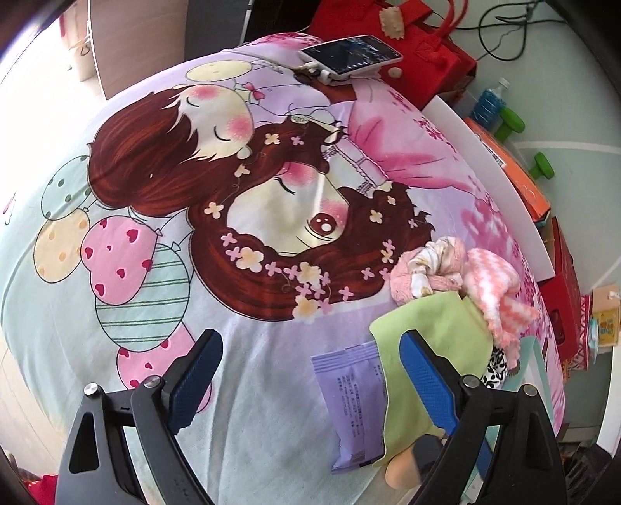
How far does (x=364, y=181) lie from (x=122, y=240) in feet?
0.647

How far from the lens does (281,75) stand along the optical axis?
0.196 m

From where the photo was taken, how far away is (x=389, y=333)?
5.44 inches

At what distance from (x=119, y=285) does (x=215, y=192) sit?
9.3 centimetres

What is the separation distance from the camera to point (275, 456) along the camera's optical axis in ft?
0.389

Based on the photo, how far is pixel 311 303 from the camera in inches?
6.05

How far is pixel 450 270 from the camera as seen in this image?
172mm

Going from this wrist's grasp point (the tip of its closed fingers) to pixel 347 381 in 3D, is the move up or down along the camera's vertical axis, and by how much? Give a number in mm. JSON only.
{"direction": "down", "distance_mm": 29}

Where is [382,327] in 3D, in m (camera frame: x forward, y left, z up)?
(0.143, -0.046, -0.038)

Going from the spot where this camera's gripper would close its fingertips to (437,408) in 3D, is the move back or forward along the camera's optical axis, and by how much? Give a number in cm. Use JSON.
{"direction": "back", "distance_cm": 6.3}

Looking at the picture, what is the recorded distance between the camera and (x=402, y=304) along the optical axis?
16.7cm

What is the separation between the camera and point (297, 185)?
0.174m

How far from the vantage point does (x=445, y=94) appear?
0.319 m

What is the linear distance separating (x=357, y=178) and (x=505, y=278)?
0.500ft

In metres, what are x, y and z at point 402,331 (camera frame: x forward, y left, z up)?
(0.139, -0.058, -0.040)

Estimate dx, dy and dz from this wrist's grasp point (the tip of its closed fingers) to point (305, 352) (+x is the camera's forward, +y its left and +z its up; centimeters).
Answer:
(1.4, 0.2, -1.9)

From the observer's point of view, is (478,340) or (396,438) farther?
(478,340)

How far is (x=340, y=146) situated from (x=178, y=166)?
142 millimetres

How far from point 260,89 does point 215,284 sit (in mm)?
183

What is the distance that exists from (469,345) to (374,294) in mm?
88

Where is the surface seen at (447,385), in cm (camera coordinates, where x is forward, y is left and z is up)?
(6.7, -4.9, -4.2)

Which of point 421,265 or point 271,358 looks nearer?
point 271,358

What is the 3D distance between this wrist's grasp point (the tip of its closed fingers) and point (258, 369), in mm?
41

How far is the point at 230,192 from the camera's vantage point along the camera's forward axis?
0.157 m

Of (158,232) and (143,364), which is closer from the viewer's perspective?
(143,364)
